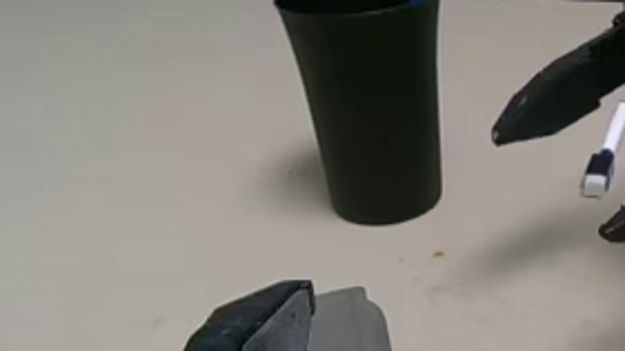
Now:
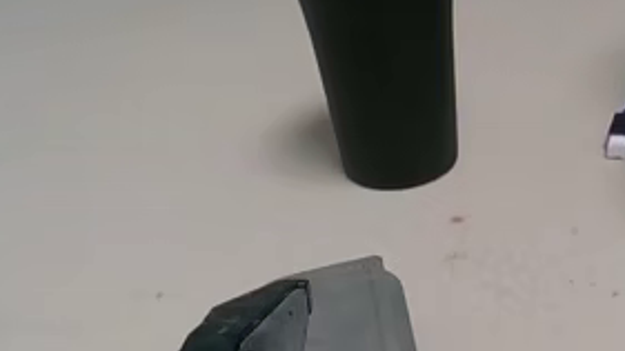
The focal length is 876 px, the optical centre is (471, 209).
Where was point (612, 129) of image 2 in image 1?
[589, 169]
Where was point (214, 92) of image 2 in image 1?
[210, 130]
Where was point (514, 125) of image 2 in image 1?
[497, 164]
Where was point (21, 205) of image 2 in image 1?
[21, 237]
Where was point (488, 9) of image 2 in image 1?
[475, 54]
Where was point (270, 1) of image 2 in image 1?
[265, 43]
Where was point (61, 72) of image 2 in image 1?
[62, 110]
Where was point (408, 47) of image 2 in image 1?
[394, 90]
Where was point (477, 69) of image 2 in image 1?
[462, 111]
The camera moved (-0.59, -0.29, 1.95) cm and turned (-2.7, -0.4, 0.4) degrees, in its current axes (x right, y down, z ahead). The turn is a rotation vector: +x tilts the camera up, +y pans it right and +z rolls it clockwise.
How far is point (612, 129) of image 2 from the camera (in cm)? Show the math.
In image 1: (589, 169)
Lens distortion: small
Without the rotation = (589, 169) rotated by (2.7, 0.4, -0.4) degrees = (595, 127)
Parallax in x = 595 − 612 = -17 px
Pixels from centre = 595 − 471 = 124 px
Depth = (focal length × move right − pixels from centre × move ahead) / parallax = (876 × (-0.59) − 124 × 1.95) / (-17) = (-516.84 − 241.8) / (-17) = -758.64 / (-17) = 44.6 cm
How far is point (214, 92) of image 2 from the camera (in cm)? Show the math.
In image 1: (210, 130)
Lens distortion: small
Without the rotation = (210, 130) rotated by (2.7, 0.4, -0.4) degrees = (215, 90)
Parallax in y = 90 − 92 = -2 px, too small to triangulate
Estimated depth ≈ 55.2 cm
